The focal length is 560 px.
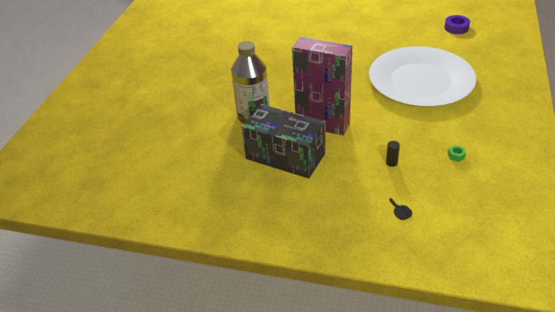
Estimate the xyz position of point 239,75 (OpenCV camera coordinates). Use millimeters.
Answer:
(-68, -145, 1006)

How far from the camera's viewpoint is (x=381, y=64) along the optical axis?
1.179 meters

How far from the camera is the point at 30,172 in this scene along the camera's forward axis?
3.329ft

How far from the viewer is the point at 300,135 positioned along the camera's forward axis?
0.929 meters

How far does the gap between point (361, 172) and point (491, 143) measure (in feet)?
0.798

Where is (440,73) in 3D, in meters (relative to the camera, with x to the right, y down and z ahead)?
(0.335, -0.169, 1.157)

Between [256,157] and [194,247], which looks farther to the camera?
[256,157]

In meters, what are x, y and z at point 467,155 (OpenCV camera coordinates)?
(0.332, -0.002, 0.980)

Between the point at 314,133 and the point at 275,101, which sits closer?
the point at 314,133

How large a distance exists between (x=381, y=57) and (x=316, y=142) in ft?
1.134

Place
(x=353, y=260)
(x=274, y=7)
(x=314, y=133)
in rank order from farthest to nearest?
1. (x=274, y=7)
2. (x=314, y=133)
3. (x=353, y=260)

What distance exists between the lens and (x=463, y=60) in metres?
1.165

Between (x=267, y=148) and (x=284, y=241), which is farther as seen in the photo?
(x=267, y=148)

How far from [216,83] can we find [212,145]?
199 mm

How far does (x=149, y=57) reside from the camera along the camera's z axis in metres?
1.277

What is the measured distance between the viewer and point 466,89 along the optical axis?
1.094 metres

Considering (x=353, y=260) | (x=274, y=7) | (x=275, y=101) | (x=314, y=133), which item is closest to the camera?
(x=353, y=260)

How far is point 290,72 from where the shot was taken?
47.22 inches

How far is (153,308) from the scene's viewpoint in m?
1.592

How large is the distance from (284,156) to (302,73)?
5.94 inches

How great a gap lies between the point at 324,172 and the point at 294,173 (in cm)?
5.1

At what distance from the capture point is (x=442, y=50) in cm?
119.7

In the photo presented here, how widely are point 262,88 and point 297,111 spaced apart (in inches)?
3.04
